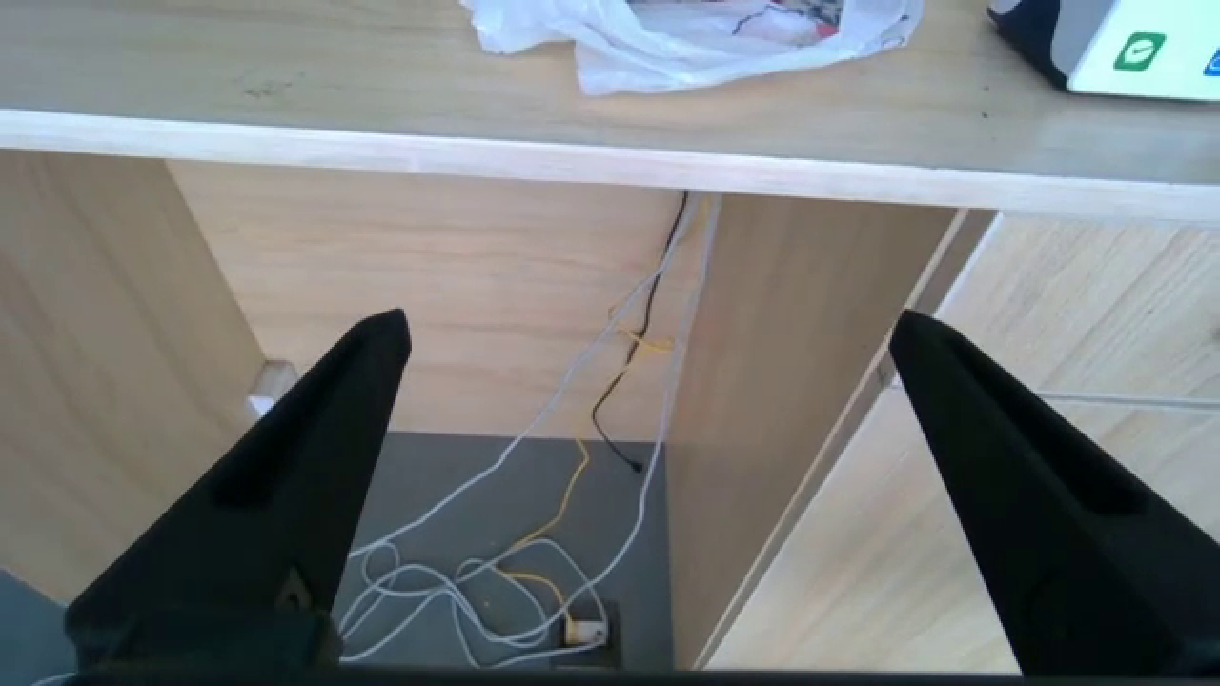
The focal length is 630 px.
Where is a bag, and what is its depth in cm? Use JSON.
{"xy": [658, 46], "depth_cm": 30.5}
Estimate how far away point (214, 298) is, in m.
1.01
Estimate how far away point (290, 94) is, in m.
0.30
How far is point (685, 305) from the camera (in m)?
1.07
